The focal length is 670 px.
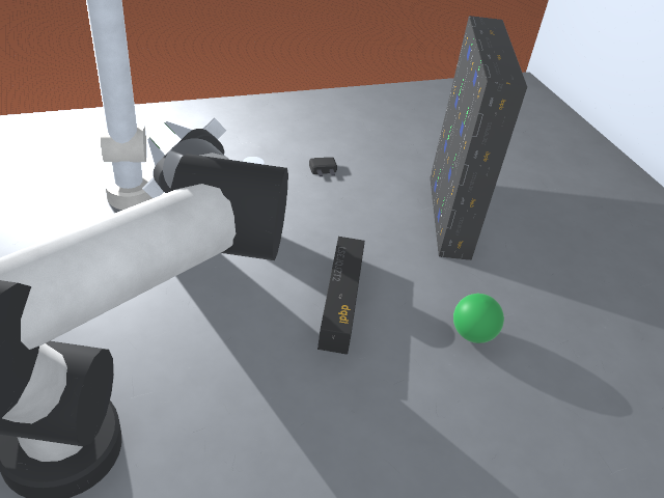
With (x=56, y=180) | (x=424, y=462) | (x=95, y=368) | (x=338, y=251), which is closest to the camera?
(x=95, y=368)

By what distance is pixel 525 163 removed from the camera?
4.140 ft

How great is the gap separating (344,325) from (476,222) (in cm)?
27.4

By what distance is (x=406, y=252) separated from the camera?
103.3 cm

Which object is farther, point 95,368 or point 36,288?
point 95,368

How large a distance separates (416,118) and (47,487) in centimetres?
96.3

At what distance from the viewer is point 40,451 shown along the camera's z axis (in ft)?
2.183

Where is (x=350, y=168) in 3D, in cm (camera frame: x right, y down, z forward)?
(3.2, -14.4, 119.0)

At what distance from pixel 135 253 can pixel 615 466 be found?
1.976ft

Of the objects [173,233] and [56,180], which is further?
[56,180]

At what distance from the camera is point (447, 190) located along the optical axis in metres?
1.017

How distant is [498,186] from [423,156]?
0.150 metres

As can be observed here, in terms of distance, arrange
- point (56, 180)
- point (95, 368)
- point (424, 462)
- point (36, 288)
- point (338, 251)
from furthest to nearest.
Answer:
point (56, 180) → point (338, 251) → point (424, 462) → point (95, 368) → point (36, 288)

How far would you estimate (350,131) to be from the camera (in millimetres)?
1286

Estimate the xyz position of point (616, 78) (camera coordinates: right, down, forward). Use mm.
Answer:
(563, -337, 1316)

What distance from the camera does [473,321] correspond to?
0.864m

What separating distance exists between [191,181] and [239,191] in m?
0.047

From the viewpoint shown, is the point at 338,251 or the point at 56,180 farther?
the point at 56,180

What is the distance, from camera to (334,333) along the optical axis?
84.4 centimetres

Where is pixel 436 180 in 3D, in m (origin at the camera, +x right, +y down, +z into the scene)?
(0.176, -0.117, 1.125)

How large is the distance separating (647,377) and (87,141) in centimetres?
96.7

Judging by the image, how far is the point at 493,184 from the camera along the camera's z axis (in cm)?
93.8

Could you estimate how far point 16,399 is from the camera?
0.483 m
